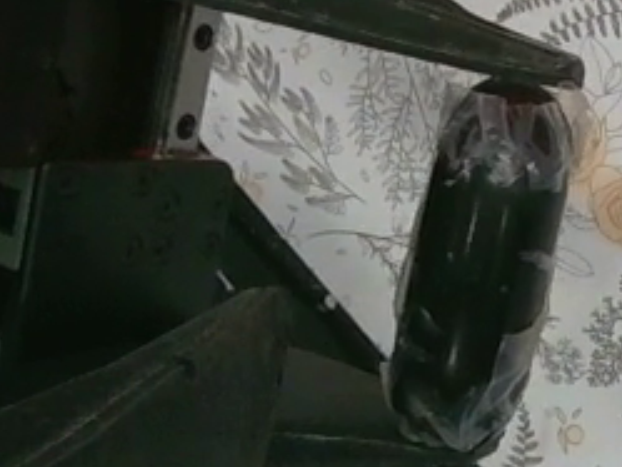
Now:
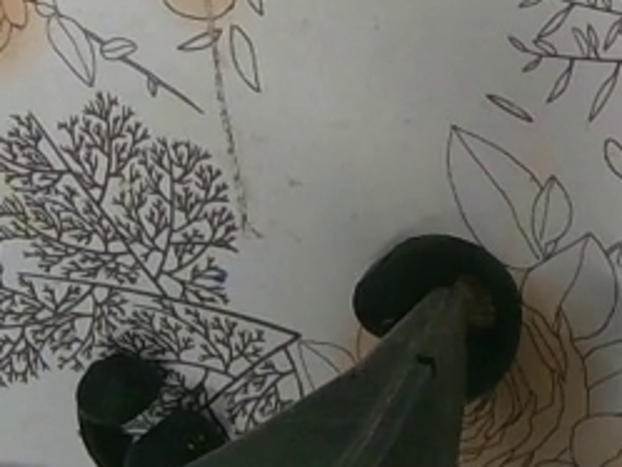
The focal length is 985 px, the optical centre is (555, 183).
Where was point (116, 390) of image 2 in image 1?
out of view
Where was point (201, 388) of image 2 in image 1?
out of view
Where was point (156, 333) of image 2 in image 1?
out of view
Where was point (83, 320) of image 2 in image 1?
out of view
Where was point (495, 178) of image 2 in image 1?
out of view
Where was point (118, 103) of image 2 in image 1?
out of view
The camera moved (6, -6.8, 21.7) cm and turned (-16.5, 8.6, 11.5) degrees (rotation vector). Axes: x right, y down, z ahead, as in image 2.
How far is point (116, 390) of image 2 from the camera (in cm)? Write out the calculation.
Same point in image 1: out of view, so can't triangulate
Depth ~ 16.3 cm
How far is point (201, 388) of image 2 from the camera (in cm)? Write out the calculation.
Same point in image 1: out of view, so can't triangulate
Depth ~ 17.0 cm
